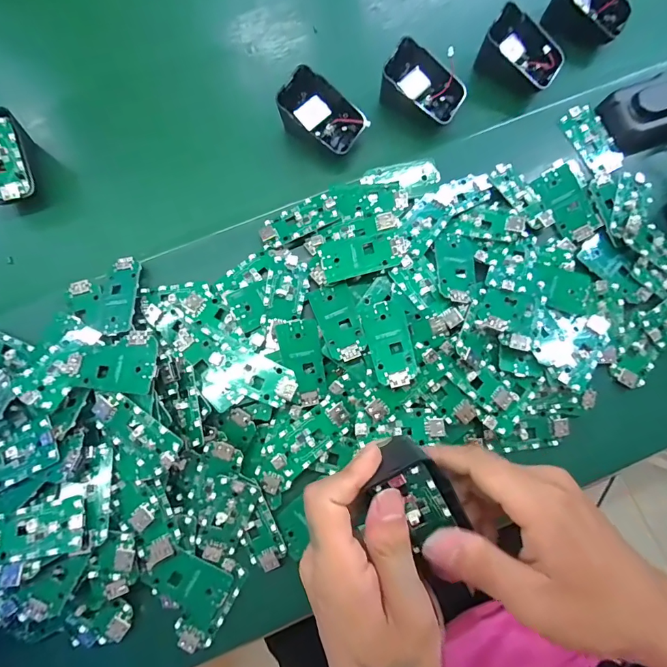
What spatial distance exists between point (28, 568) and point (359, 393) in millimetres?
232

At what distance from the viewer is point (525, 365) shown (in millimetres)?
310

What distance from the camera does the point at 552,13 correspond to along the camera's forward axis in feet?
1.217

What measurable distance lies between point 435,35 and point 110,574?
51.0 centimetres

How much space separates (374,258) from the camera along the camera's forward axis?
31.5 cm

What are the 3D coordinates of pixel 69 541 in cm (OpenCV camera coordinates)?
(-16.1, 12.7, 25.3)

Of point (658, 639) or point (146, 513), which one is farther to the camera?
point (146, 513)

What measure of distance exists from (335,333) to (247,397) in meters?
0.080

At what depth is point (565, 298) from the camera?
0.325 m

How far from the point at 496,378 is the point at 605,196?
18.5 cm

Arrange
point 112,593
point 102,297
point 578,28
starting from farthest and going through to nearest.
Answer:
point 578,28 → point 102,297 → point 112,593

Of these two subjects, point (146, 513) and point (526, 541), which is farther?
point (146, 513)

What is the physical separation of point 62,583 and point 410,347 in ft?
0.892

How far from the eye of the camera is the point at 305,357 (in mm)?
310

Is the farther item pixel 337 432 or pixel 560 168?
pixel 560 168

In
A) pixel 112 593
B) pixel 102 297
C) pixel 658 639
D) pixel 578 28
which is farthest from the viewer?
pixel 578 28

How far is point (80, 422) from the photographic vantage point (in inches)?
10.93

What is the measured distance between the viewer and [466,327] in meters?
0.304

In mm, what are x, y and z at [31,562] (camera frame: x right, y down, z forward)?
(-182, 138, 251)

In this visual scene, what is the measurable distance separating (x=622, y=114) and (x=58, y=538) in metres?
0.519

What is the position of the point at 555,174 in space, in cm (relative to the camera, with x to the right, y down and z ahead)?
(18.4, -13.1, 34.4)

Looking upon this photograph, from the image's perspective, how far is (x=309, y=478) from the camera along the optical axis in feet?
1.005

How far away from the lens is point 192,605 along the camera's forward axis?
0.959 feet
